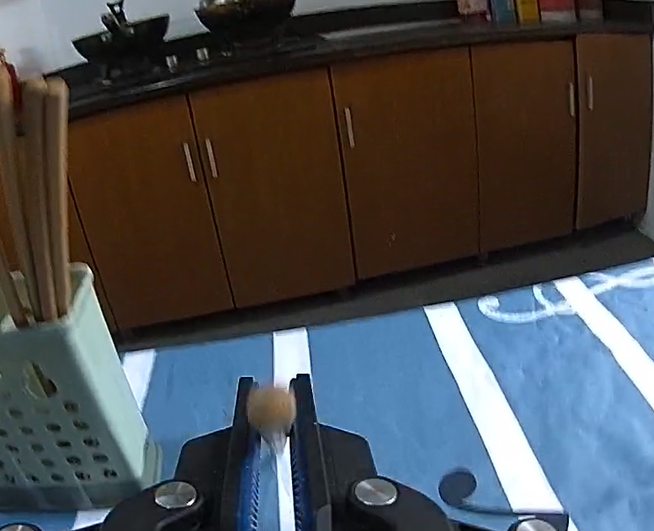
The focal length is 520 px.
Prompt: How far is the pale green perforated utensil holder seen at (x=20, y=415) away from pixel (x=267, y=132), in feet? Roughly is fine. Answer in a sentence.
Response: I get 4 ft.

